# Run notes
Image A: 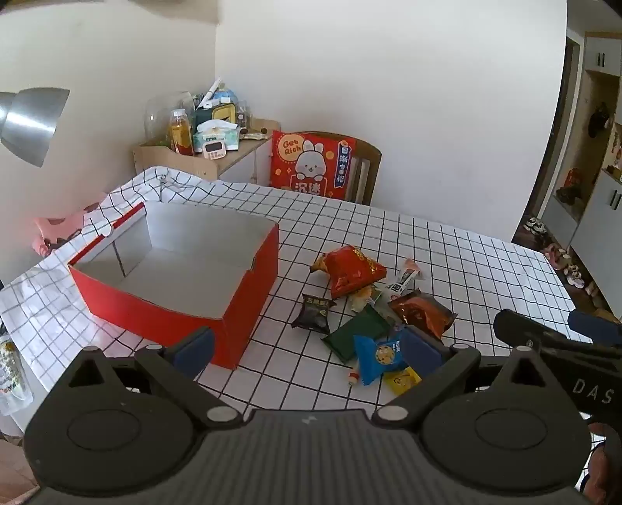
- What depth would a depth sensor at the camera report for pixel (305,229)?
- 0.633 meters.
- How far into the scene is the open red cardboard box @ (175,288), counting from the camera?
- 0.460 meters.
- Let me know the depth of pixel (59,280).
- 0.417 meters.
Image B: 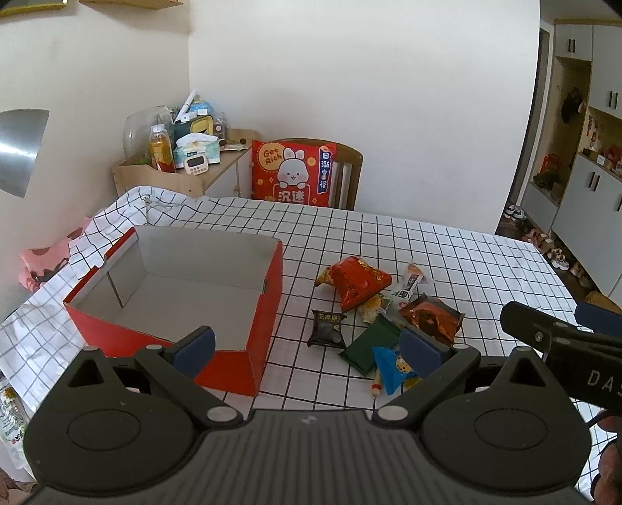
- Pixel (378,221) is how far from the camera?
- 0.709 meters.
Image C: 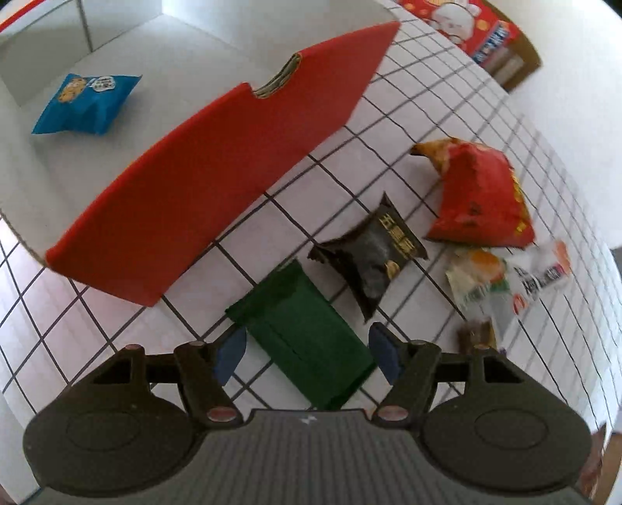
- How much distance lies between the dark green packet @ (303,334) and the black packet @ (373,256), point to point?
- 0.060 meters.
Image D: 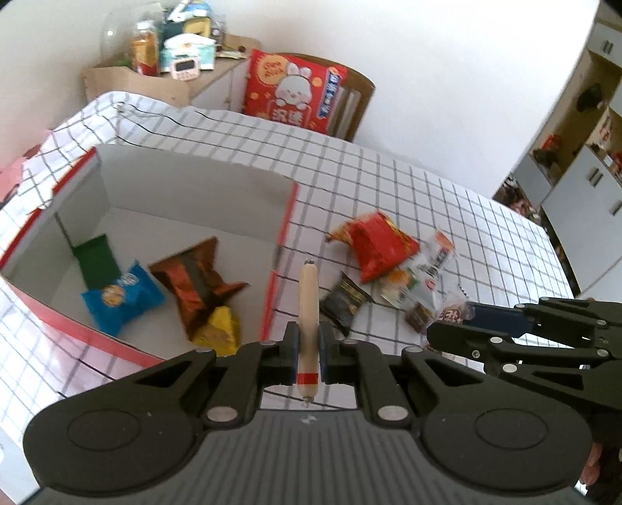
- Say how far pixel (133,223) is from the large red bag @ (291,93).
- 0.808 meters.
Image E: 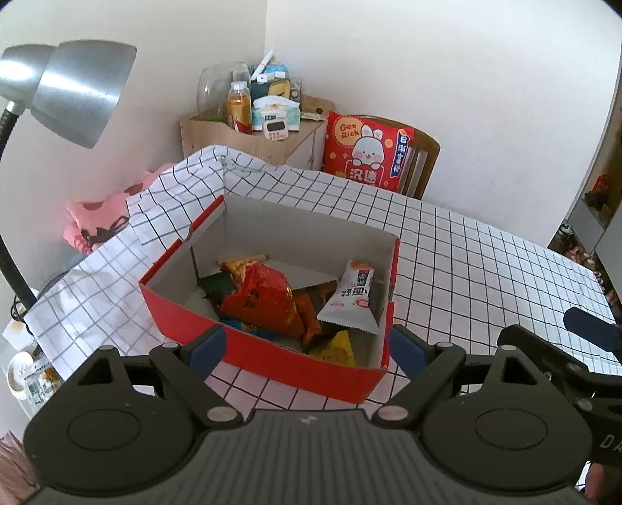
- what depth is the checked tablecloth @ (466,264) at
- 0.528 meters.
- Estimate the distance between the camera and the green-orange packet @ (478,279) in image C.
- 0.176 meters.
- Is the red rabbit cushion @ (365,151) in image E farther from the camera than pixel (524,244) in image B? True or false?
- True.
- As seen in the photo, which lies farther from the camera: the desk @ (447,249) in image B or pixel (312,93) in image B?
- Pixel (312,93) in image B.
